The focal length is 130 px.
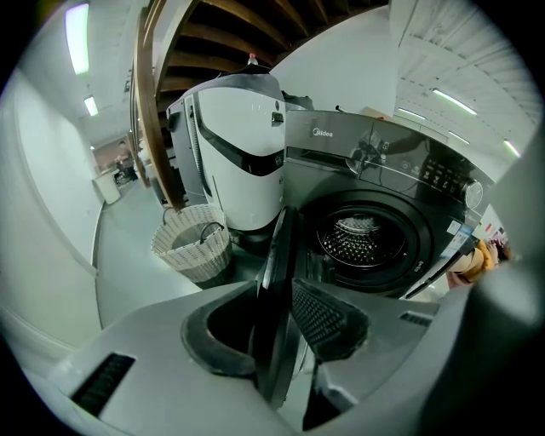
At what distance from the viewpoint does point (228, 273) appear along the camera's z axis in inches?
30.16

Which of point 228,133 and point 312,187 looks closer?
point 312,187

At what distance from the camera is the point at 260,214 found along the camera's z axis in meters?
0.748

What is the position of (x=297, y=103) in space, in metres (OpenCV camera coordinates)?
(0.206, -0.976, 0.873)

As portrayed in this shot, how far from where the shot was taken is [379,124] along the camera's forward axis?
0.577 feet

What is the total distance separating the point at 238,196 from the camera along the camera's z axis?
65.3 cm

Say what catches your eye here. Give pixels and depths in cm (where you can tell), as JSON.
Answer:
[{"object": "door", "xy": [278, 247]}, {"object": "drum", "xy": [362, 239], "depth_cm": 71.1}]

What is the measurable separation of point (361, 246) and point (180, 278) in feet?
4.387

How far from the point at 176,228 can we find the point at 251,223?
0.483m

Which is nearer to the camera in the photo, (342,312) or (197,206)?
(342,312)

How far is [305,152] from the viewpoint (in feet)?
0.968

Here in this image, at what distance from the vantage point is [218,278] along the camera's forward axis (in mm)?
688

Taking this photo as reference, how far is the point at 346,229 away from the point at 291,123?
74.9 centimetres

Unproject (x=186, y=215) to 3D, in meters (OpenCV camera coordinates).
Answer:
(-0.560, -0.017, 0.742)

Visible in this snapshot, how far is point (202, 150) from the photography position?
1.799ft

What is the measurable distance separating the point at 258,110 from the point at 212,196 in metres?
0.509

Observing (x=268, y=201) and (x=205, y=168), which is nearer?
(x=205, y=168)

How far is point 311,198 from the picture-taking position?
35.5cm
